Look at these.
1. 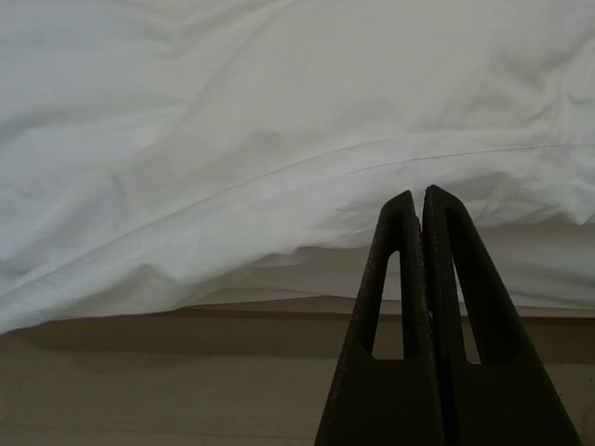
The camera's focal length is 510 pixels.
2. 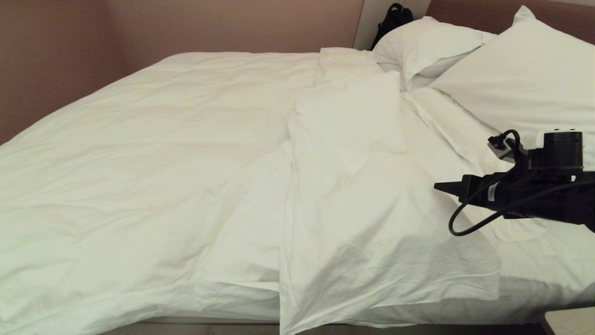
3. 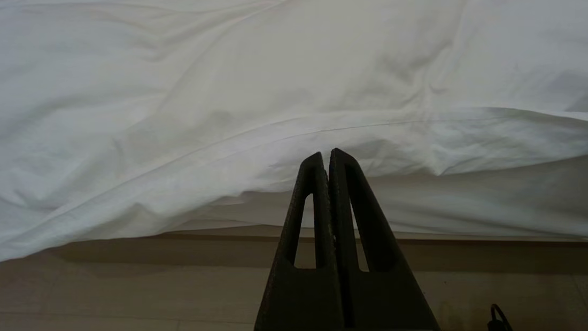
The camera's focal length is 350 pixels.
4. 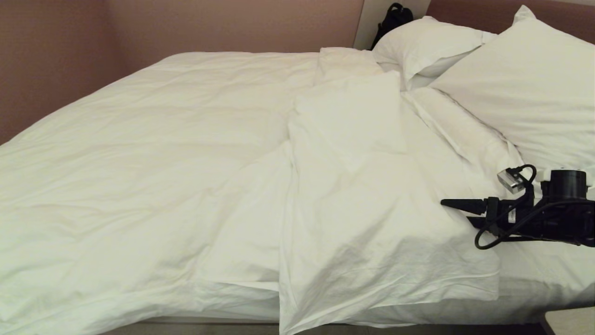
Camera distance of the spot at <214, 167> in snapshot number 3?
0.284 m
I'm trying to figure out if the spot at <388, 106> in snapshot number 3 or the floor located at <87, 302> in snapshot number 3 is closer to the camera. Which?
The spot at <388, 106> in snapshot number 3
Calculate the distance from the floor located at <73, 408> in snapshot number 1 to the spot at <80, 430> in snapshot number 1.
0.046 m
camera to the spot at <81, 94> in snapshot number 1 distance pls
0.396 m
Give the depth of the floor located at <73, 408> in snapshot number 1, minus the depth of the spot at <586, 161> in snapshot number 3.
0.553 m
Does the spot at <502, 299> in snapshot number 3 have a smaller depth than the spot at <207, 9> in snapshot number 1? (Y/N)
N
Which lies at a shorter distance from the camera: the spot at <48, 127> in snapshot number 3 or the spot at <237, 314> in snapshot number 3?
The spot at <48, 127> in snapshot number 3
